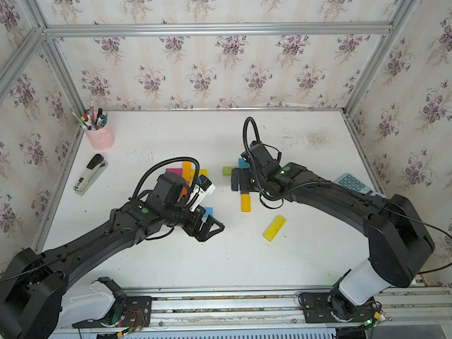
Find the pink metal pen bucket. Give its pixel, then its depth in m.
(103, 139), 1.046 m
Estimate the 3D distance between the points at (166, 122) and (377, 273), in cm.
94.5
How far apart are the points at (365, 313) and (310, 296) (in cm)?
14.5
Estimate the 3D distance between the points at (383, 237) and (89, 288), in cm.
57.4
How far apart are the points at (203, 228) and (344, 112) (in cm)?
92.3
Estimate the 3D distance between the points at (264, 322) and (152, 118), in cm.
86.6
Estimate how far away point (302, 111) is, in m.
1.27
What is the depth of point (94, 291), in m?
0.60
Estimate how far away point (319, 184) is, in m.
0.57
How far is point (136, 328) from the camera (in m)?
0.71
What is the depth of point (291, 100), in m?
1.27
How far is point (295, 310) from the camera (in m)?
0.77
